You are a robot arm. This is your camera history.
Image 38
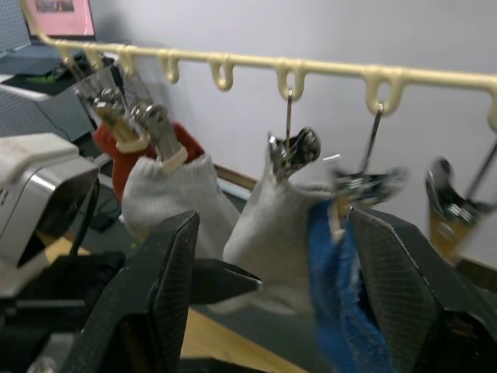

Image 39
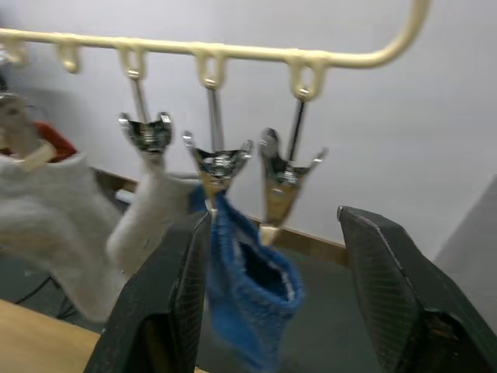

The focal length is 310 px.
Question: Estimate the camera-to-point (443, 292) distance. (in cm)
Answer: 6.2 centimeters from the camera.

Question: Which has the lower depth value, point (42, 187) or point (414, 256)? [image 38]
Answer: Closer: point (414, 256)

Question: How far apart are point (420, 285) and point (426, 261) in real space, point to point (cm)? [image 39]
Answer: About 0.9 centimeters.

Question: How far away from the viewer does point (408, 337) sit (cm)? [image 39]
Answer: Around 6.3 centimeters.

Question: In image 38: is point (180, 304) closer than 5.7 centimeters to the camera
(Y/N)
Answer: N.

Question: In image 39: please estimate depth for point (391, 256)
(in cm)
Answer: Its depth is about 7.0 centimeters.

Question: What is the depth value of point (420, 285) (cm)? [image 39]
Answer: It's about 6.3 centimeters away.

